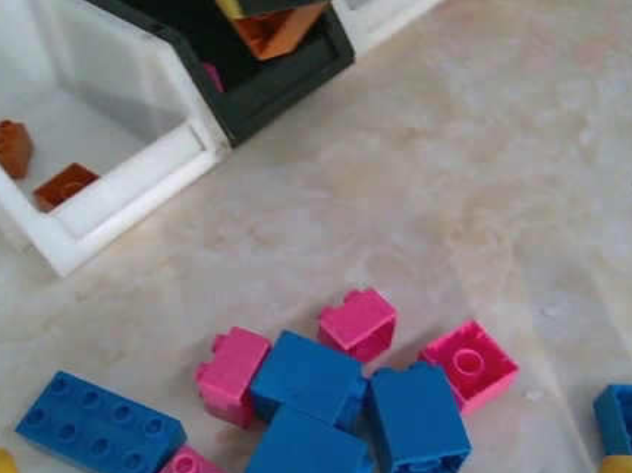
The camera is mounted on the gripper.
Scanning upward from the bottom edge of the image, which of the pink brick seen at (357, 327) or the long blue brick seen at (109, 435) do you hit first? the long blue brick
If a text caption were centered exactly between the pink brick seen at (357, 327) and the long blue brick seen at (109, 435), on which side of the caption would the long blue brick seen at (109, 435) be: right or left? left
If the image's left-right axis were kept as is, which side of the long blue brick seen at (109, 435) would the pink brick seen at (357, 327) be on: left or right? right
